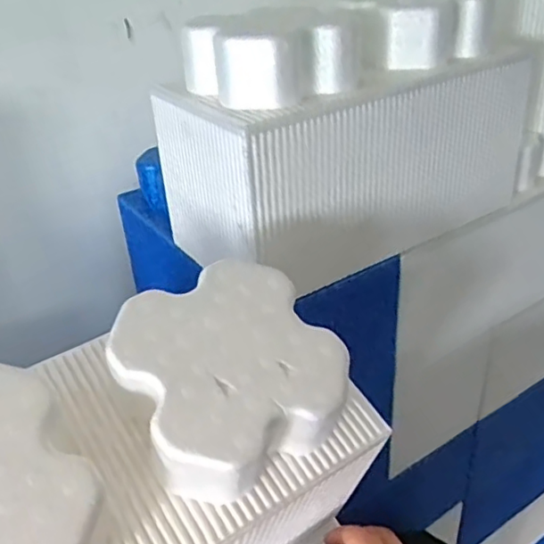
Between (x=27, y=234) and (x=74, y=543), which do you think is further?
(x=27, y=234)

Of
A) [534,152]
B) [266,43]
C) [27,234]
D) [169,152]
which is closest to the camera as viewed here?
[266,43]

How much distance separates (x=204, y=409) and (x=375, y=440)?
0.399ft

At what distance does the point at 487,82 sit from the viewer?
1.646 feet

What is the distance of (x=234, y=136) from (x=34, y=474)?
236mm

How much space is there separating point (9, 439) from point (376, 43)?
39.3 cm

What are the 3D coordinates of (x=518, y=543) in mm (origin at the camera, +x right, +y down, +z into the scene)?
(492, 541, 1207)

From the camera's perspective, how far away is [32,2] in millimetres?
592

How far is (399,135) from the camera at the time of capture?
47.6 cm

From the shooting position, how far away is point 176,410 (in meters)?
0.309

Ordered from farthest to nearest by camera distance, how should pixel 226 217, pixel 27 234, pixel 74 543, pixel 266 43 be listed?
pixel 27 234, pixel 226 217, pixel 266 43, pixel 74 543

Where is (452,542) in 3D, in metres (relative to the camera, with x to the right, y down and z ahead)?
(0.260, 0.390, 0.873)

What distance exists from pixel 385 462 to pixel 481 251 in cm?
26.7

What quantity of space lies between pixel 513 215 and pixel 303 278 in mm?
263

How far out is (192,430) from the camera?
0.996 feet

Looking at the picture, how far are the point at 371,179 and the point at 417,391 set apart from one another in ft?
0.875

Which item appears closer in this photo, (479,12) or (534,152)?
(479,12)

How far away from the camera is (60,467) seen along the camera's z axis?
0.280 meters

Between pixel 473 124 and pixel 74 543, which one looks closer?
pixel 74 543

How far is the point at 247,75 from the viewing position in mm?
411

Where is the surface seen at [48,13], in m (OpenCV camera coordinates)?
(-0.220, -0.255, 0.600)

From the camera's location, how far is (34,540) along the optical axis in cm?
26.0

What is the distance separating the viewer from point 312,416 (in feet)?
1.053
